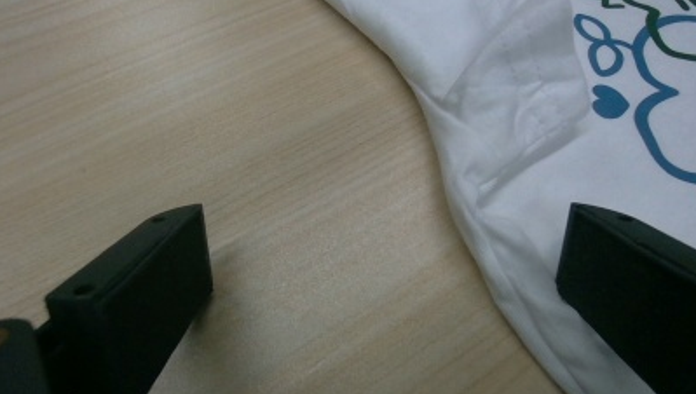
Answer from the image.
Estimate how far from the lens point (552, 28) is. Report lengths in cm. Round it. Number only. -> 10
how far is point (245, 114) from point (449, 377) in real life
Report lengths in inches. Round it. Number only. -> 4
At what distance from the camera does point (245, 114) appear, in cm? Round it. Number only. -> 12
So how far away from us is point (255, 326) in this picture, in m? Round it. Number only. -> 0.09
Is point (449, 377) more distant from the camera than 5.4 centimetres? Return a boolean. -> True
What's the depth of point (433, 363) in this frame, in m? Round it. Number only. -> 0.09
